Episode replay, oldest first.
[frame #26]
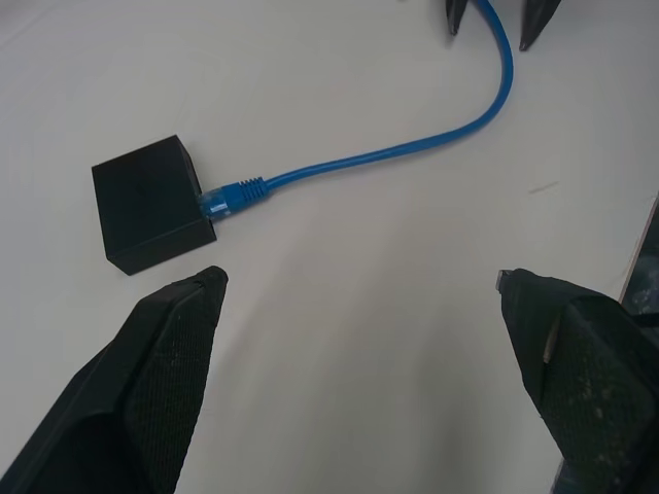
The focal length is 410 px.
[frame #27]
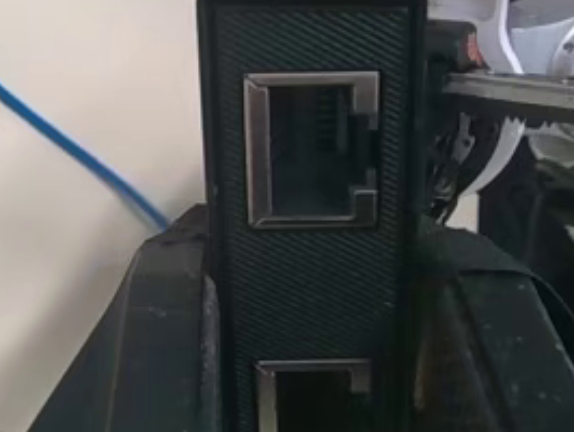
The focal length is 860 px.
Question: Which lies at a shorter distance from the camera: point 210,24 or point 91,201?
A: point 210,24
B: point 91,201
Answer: A

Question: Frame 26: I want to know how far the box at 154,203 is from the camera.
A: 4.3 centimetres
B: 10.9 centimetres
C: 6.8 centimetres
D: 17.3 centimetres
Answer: D

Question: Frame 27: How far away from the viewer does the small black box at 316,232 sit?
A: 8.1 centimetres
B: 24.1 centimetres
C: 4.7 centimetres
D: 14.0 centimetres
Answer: A

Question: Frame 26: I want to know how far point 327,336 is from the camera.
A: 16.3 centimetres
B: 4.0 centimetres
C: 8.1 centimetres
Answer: A

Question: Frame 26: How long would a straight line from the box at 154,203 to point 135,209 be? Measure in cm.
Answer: 0.9 centimetres

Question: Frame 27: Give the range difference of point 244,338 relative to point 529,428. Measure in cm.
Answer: 2.0 centimetres

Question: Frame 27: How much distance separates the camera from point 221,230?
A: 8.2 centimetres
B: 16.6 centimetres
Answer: A

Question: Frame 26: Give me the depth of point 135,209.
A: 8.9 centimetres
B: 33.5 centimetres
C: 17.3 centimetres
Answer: C

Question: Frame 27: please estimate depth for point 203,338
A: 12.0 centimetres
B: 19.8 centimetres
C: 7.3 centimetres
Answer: C

